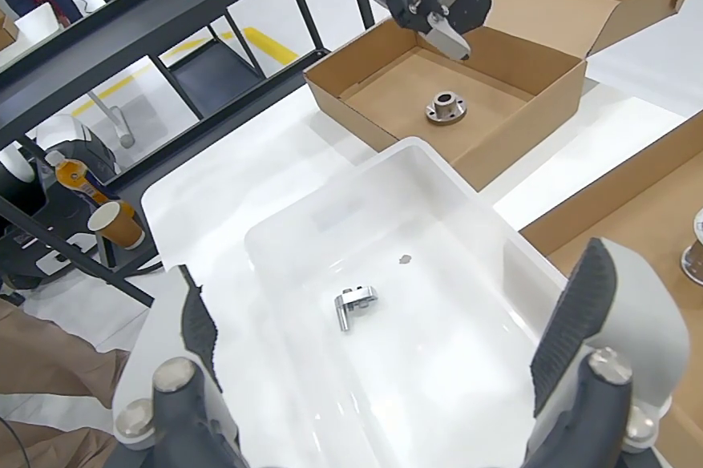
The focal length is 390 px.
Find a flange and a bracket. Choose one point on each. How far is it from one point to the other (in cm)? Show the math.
Flange: at (446, 110), depth ≈ 50.5 cm
Bracket: at (356, 305), depth ≈ 38.6 cm
Difference in the image plane ≈ 25.2 cm
Depth difference = 50.5 − 38.6 = 11.9 cm
Straight-line distance = √(difference in the image plane² + depth difference²) = √(25.2² + 11.9²) = 27.9 cm
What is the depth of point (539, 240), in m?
0.353
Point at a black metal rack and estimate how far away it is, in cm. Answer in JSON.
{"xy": [126, 41], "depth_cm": 71.4}
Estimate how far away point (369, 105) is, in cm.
57.4
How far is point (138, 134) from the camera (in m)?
2.052
